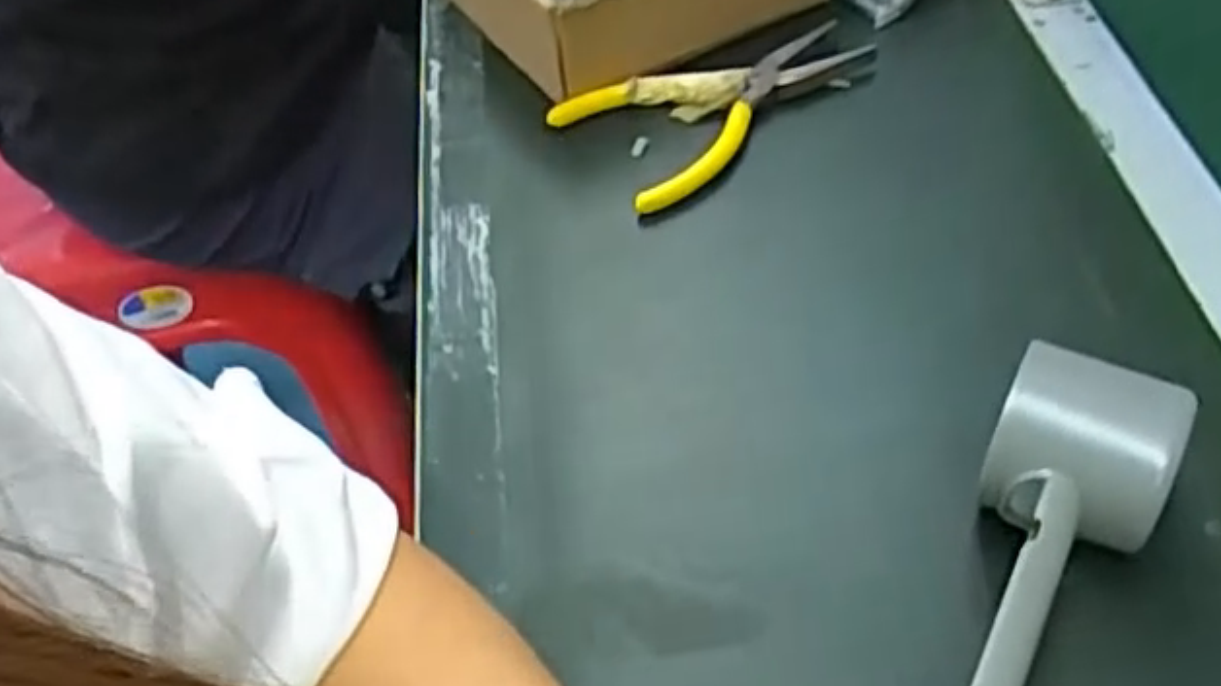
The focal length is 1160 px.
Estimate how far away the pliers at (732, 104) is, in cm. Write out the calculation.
Edge pixels: (545, 121), (836, 24)
Real size across the view ≈ 14.6 cm
Apparent size = √((836 - 545)² + (121 - 24)²) = 307 px
Distance from the camera = focal length × real size / apparent size = 1160 × 14.6 / 307 = 55.2 cm
